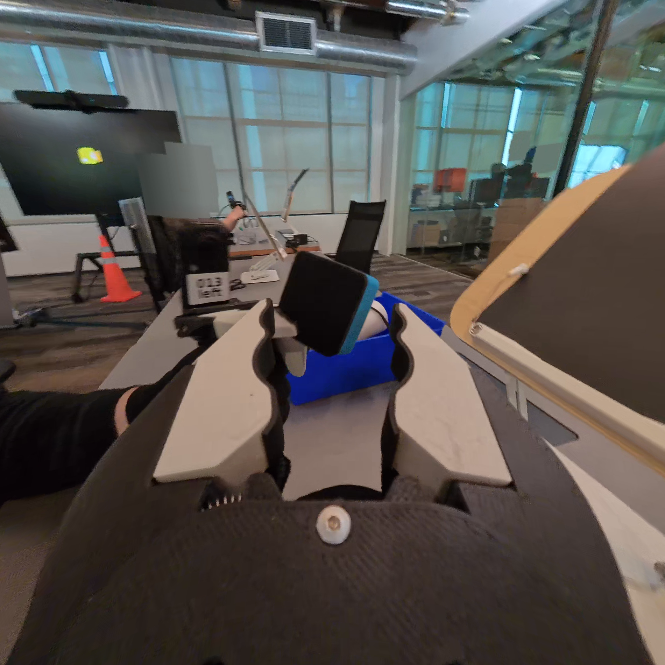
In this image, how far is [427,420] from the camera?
0.241ft

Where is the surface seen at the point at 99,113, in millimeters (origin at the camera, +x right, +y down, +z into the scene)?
(-2301, -2158, 2770)

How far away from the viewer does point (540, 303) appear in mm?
264

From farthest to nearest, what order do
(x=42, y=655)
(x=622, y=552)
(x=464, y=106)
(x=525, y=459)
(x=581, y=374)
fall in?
(x=464, y=106), (x=622, y=552), (x=581, y=374), (x=525, y=459), (x=42, y=655)

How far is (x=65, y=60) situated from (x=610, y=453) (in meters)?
5.996

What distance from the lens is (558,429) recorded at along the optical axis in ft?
1.299

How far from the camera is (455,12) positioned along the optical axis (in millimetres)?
2962

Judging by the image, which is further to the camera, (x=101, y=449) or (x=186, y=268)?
(x=101, y=449)

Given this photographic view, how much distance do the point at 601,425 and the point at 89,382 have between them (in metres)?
2.344

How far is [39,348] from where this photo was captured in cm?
217.8

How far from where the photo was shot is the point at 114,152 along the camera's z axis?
290.6cm

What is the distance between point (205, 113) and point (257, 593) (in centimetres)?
553.7

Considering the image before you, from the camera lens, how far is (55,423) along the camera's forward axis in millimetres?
283

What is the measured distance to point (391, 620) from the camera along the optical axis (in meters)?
0.040

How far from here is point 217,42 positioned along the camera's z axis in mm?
3354

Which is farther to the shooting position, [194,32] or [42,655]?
[194,32]

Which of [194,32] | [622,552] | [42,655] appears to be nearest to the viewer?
[42,655]

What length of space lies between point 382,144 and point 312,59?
1.575 metres

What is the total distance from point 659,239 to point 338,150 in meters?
5.507

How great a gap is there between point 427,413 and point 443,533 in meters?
0.030

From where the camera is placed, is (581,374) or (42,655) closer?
(42,655)

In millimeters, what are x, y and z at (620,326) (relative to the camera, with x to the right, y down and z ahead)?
(212, -5, 208)

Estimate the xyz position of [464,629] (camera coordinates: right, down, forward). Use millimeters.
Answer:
(18, 41, 39)
